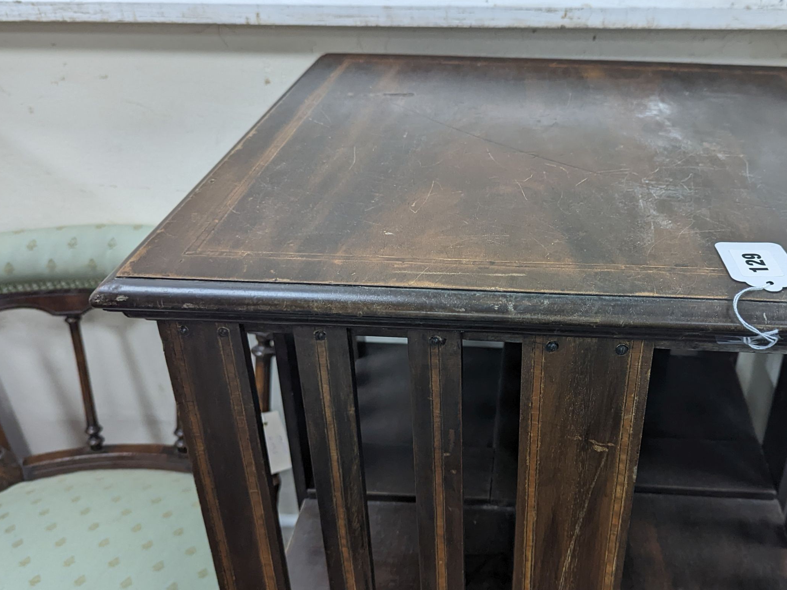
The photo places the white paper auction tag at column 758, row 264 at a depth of 45.7 cm.
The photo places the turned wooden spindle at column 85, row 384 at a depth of 87.0 cm.
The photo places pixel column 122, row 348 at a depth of 101.8 cm.
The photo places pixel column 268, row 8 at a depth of 78.5 cm.
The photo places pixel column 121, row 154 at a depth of 88.5 cm.
